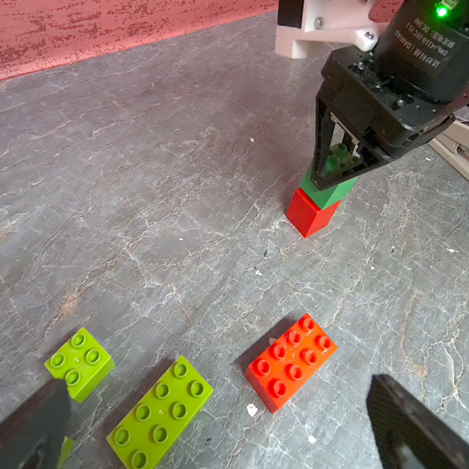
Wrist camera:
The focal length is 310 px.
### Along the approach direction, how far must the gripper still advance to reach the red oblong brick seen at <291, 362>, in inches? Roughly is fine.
4 in

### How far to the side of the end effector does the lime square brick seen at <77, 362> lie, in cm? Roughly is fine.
10 cm left

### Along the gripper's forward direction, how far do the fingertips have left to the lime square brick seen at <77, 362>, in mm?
82 mm

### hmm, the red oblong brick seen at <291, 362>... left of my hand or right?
right

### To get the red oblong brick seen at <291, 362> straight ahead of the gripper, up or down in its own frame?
down

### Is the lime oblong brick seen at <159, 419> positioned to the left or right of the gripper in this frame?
left

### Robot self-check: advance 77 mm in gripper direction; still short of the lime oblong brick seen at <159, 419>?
no

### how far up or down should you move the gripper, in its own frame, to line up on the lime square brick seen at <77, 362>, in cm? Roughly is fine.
9 cm down

